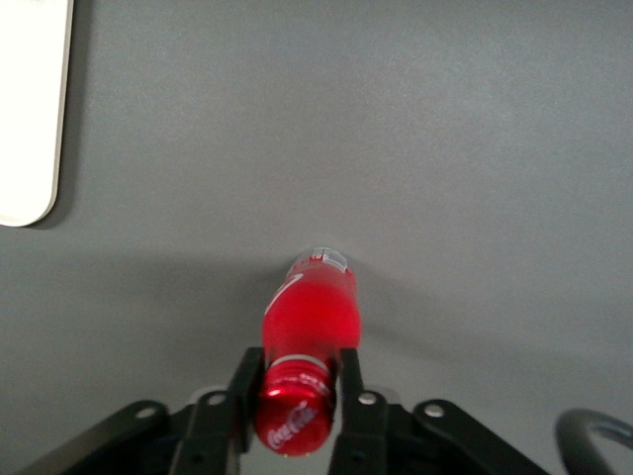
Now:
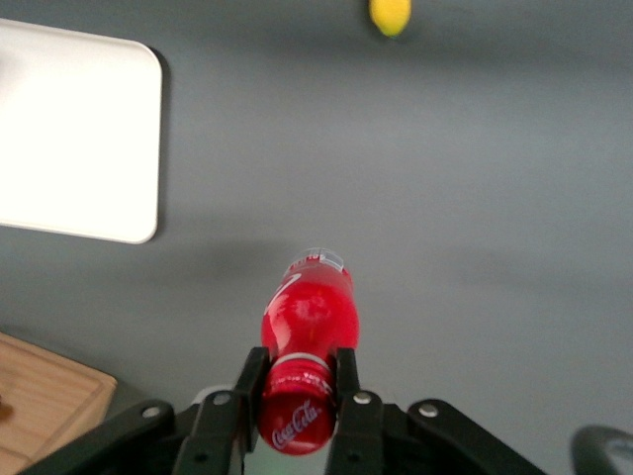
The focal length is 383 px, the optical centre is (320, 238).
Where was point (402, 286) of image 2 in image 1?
[494, 327]
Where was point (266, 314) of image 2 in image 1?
moved
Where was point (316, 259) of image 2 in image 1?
moved
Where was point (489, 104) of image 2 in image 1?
out of view
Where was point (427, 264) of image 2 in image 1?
[546, 287]
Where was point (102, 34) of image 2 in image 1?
out of view
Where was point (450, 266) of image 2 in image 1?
[591, 294]
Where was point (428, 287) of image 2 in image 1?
[546, 333]
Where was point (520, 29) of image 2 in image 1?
out of view
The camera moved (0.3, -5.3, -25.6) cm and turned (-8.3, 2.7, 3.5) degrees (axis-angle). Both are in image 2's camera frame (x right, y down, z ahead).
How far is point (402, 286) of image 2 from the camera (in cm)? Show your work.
In image 1: (494, 327)
Lens distortion: small
Corrected for the turn = (494, 327) rotated by (8.3, -2.7, -3.5) degrees = (473, 259)
Disparity in x = 473 − 402 = 71 px
Pixels from centre = 473 − 320 = 153 px
Depth = (focal length × move right − pixels from centre × move ahead) / disparity = (383 × 0.3 − 153 × (-25.6)) / 71 = (114.9 − (-3916.8)) / 71 = 4031.7 / 71 = 56.8 cm
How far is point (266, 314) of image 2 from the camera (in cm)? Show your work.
In image 1: it moved, so can't triangulate
Depth by eye ≈ 18.2 cm
